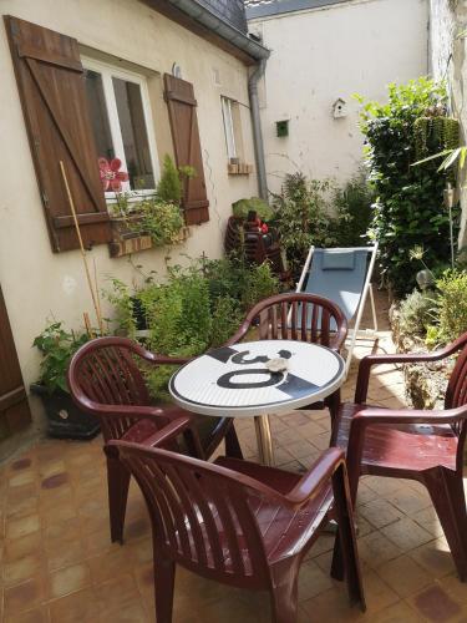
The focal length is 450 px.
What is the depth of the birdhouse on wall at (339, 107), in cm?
693.0
